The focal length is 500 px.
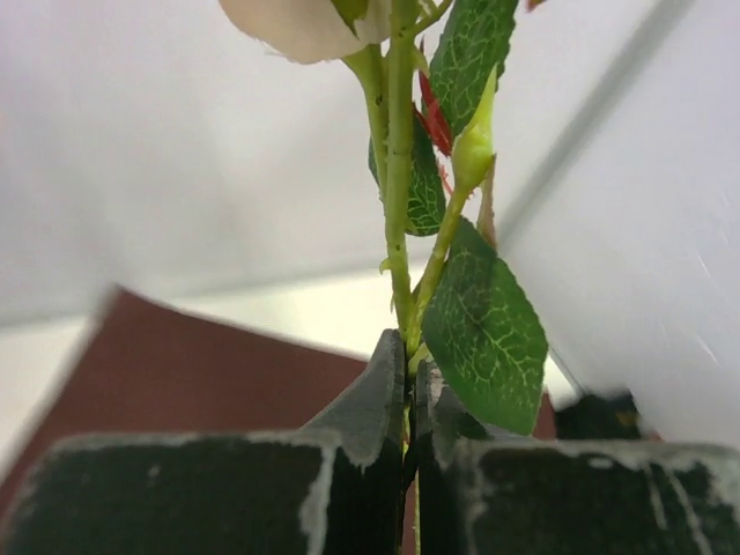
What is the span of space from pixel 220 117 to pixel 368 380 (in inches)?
17.70

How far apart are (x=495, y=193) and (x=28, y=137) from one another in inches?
24.41

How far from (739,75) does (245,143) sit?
601mm

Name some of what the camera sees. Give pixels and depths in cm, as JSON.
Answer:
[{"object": "flower stem", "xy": [396, 174], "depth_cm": 11.0}]

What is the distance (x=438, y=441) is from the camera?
0.230ft

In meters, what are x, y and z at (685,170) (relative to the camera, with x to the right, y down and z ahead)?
(0.435, -0.148, 0.647)

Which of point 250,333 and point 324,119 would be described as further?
point 250,333

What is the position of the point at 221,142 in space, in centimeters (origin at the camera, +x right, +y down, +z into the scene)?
(-14.6, -13.4, 51.3)

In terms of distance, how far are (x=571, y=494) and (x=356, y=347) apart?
2.073 ft

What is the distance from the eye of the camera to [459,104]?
0.337 ft

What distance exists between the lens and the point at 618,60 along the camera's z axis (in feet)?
2.217

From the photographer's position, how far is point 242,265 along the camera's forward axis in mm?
668

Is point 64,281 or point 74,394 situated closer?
point 74,394

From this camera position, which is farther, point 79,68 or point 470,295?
point 79,68

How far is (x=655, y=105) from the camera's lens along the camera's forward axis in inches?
26.32

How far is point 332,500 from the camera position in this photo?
3.5 centimetres

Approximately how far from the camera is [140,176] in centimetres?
50.3

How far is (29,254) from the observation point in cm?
51.6
